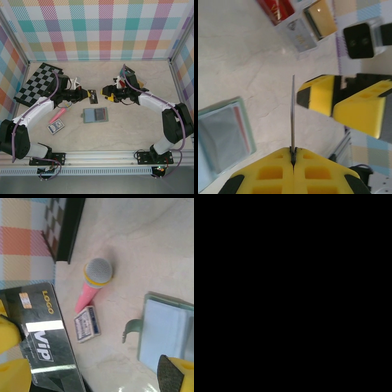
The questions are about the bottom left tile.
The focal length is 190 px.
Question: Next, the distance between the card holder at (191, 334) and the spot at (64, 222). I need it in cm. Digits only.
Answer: 37

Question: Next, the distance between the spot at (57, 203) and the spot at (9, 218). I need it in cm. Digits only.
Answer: 21

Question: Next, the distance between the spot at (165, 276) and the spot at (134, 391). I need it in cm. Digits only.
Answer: 20

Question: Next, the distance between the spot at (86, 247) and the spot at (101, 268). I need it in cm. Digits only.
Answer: 14

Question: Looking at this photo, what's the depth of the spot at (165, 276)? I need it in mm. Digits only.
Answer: 249

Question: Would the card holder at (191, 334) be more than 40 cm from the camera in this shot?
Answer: Nope.

